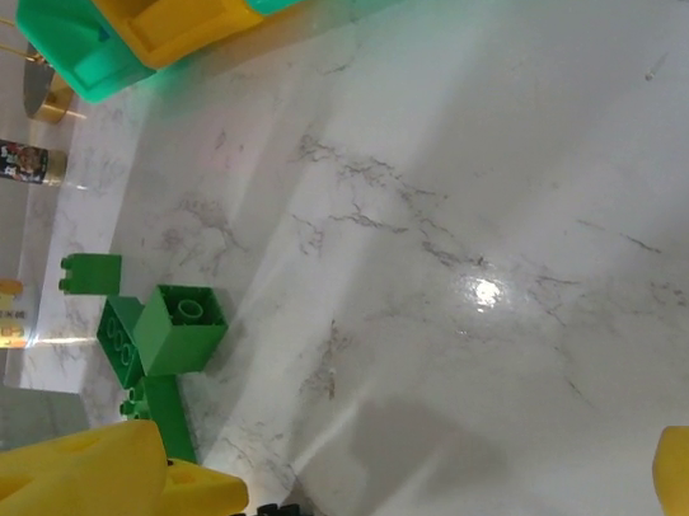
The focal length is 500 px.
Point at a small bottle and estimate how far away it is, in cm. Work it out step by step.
Location: (23, 163)
Edge pixels: (27, 182), (34, 148)
Size in the image = √((34 − 27)² + (182 − 148)²) = 35 px
Physical size ≈ 3.4 cm
Depth = focal length × physical size ÷ size in the image = 500 × 3.4 ÷ 35 = 48.6 cm
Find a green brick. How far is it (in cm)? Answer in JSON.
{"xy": [182, 325], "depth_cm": 25.4}
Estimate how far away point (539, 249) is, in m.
0.158
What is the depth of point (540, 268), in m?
0.157
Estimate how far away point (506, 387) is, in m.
0.160
